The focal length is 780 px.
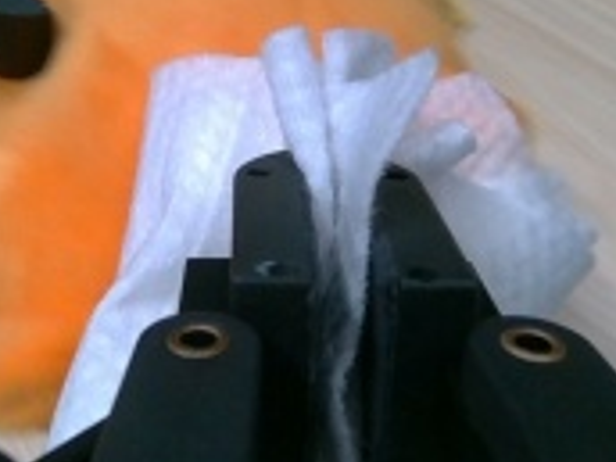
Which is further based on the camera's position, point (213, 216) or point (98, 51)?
point (98, 51)

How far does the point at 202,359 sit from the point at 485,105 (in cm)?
8.0

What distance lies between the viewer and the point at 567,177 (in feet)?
0.723

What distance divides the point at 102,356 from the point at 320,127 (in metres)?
0.039

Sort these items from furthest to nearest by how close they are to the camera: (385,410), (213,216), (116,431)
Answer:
(213,216) > (385,410) > (116,431)

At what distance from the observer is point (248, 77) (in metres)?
0.119

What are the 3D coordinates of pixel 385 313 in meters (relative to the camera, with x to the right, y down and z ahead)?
(0.007, 0.008, 0.078)

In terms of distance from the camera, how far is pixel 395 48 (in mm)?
144

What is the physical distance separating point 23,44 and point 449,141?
3.18 inches

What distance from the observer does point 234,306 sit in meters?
0.074

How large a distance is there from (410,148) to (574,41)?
0.539ft

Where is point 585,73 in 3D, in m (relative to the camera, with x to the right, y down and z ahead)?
(0.085, -0.049, 0.243)

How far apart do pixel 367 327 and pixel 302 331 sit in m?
0.013

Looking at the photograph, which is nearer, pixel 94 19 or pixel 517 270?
pixel 517 270

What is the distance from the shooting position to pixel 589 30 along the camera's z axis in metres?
0.254

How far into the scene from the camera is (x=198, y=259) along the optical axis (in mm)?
90

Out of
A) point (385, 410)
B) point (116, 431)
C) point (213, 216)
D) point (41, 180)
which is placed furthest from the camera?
point (41, 180)

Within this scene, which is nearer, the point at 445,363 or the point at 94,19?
the point at 445,363

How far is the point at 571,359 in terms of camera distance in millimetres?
68

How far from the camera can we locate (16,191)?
0.127m

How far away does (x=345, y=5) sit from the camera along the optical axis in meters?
0.148

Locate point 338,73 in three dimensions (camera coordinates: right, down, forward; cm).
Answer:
(0.4, -2.3, 11.1)
